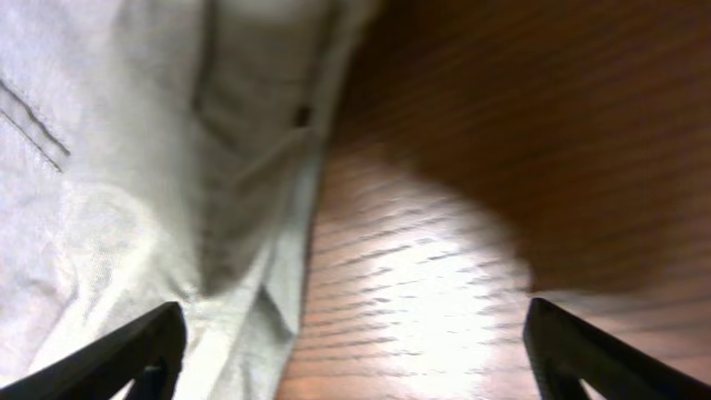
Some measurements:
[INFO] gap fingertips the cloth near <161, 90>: 10.8 cm
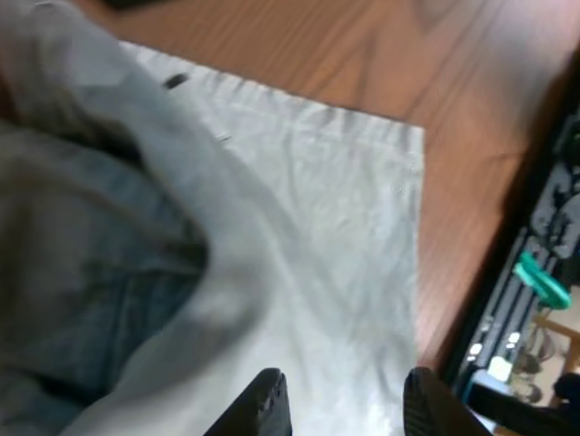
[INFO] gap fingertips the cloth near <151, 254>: 17.6 cm
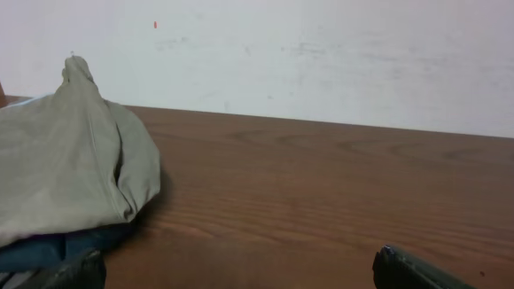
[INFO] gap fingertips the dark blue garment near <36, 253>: 24.1 cm
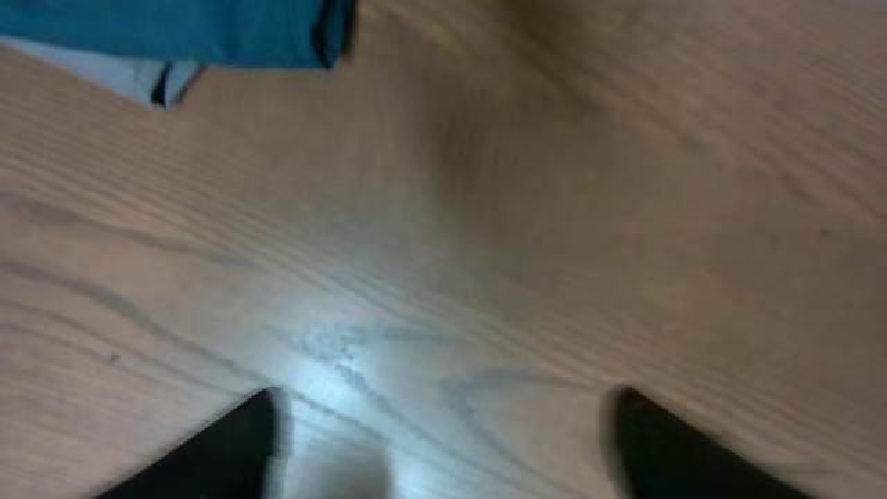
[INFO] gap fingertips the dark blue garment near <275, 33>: 22.9 cm
